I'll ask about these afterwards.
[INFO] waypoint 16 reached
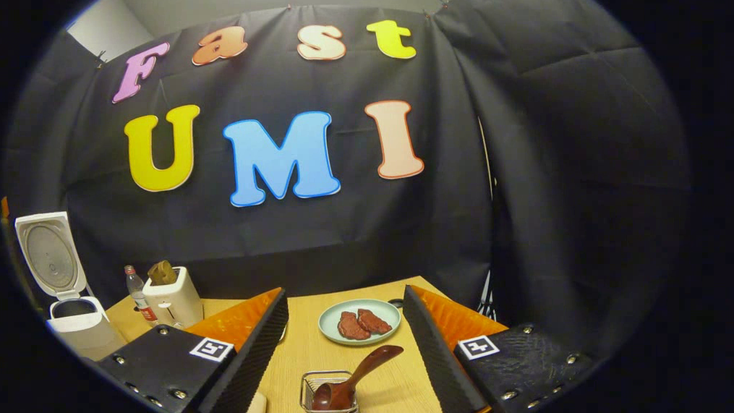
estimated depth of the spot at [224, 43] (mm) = 557
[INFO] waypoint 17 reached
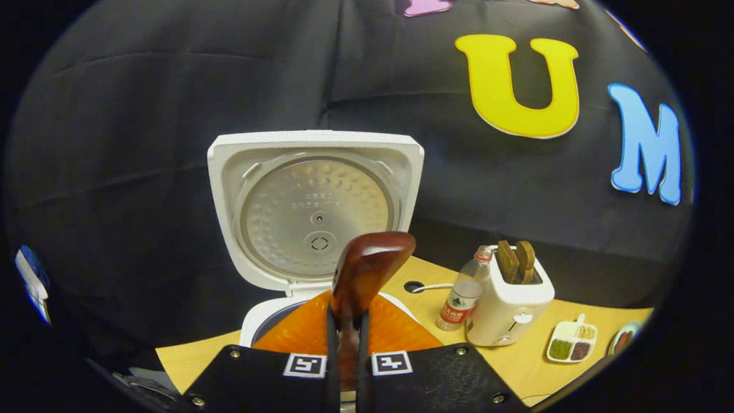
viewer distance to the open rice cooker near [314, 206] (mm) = 255
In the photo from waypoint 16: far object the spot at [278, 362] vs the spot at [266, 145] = spot at [266, 145]
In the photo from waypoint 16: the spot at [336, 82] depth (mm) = 686
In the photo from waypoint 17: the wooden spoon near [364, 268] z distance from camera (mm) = 86
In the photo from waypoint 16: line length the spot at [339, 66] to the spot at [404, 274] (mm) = 859
